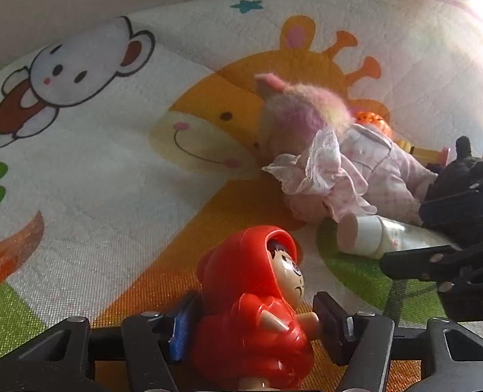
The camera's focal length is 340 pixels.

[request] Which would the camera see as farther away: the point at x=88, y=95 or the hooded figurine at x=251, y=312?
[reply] the point at x=88, y=95
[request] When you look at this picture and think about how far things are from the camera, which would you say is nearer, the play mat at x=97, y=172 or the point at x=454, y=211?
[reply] the point at x=454, y=211
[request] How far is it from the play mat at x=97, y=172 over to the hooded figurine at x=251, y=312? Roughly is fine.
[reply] 0.22m
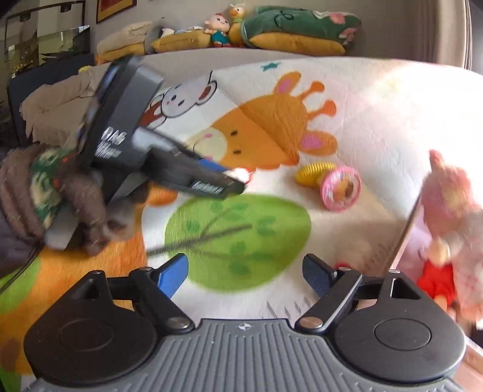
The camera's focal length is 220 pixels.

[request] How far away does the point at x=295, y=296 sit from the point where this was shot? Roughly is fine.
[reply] 0.17m
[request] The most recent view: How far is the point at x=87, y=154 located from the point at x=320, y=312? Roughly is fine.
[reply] 0.15m
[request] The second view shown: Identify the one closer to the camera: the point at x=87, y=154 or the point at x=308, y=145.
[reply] the point at x=87, y=154
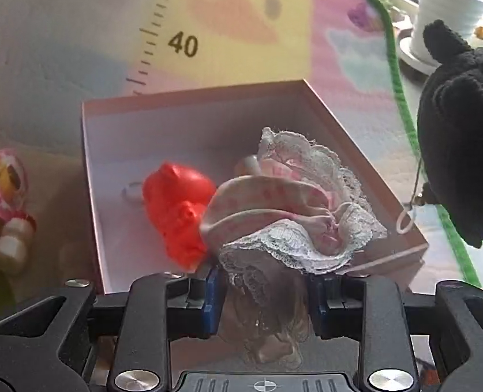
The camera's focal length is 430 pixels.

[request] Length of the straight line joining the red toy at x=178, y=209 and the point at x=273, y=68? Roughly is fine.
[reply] 0.24m
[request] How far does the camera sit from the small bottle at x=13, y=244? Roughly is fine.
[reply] 0.27m
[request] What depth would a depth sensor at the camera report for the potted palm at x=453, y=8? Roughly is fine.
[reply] 1.42m
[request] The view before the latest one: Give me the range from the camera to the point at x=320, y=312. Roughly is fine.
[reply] 0.06m
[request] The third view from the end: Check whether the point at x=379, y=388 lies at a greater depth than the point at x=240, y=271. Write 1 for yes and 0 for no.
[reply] 0
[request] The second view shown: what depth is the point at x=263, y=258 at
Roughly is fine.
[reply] 0.21m
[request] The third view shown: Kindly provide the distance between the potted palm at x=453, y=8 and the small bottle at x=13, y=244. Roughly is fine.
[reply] 1.70m
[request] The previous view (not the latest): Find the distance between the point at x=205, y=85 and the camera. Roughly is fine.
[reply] 0.50m
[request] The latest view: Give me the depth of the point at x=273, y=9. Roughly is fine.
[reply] 0.46m
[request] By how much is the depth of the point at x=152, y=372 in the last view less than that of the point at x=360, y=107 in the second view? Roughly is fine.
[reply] 0.23m
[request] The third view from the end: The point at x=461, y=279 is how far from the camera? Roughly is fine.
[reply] 0.12m
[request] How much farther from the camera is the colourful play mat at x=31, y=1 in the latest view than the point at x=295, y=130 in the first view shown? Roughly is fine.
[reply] 0.08m
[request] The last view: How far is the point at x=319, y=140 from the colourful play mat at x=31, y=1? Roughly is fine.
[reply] 0.29m
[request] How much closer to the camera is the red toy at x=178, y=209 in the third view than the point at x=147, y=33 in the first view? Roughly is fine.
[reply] 0.13m
